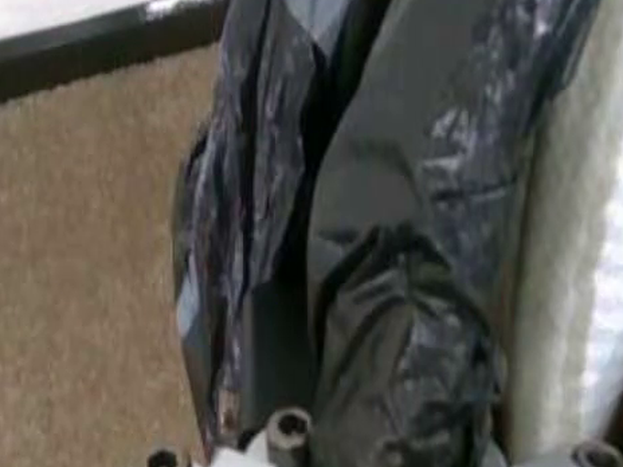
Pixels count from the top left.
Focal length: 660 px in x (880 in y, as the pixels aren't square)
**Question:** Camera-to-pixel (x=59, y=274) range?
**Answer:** 0.446 m

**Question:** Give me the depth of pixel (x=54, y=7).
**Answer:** 0.437 m

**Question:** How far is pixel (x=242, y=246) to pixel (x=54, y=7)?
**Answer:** 0.363 m

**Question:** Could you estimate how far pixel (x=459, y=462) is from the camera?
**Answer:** 0.085 m

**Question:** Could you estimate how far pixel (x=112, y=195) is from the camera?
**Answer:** 0.477 m

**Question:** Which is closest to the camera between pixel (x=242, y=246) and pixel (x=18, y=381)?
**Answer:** pixel (x=242, y=246)

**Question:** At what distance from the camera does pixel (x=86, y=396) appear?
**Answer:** 0.433 m

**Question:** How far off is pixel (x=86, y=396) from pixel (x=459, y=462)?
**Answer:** 0.393 m

